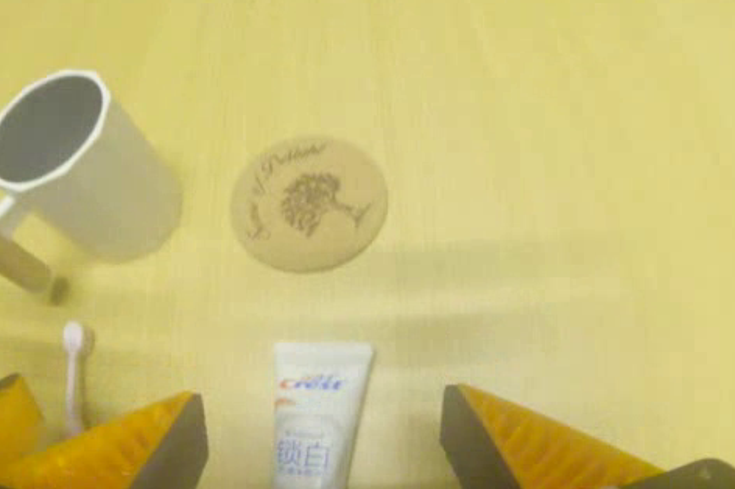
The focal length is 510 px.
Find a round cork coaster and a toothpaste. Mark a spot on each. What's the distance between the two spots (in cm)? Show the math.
Round cork coaster: pixel (310, 198), depth ~ 31.0 cm
Toothpaste: pixel (324, 369), depth ~ 24.2 cm
Offset across the image ~ 9.8 cm
Depth offset = 31.0 - 24.2 = 6.8 cm
Straight-line distance = sqrt(offset across the image**2 + depth offset**2) = sqrt(9.8**2 + 6.8**2) = 11.9 cm
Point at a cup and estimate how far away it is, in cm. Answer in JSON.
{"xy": [81, 175], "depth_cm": 22.1}
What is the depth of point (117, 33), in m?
0.468
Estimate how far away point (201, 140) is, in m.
0.359
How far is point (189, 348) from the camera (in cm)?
27.5
